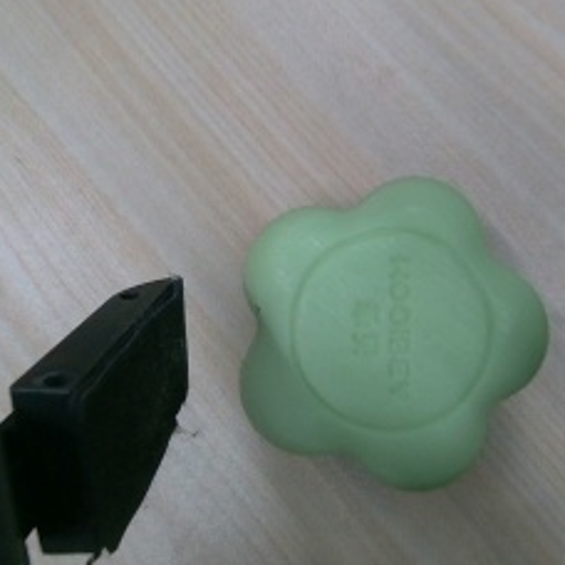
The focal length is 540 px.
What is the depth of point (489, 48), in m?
0.147
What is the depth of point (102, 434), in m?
0.066
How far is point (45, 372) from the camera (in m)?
0.065
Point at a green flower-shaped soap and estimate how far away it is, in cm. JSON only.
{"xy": [400, 340], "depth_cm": 10.6}
